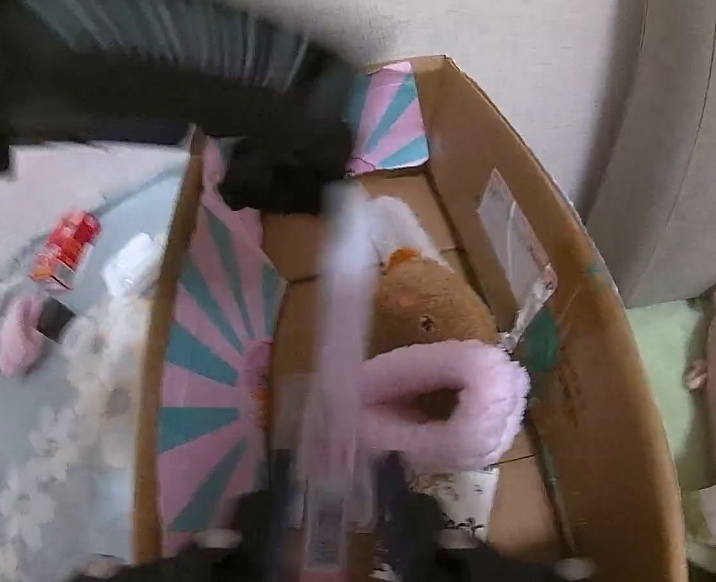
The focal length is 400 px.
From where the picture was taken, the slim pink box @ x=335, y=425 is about 11.0 cm away.
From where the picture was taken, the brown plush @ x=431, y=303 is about 18.6 cm away.
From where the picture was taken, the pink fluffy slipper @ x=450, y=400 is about 15.0 cm away.
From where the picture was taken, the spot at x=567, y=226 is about 13.7 cm away.
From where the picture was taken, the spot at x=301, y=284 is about 25.7 cm away.
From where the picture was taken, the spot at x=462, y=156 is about 22.2 cm away.
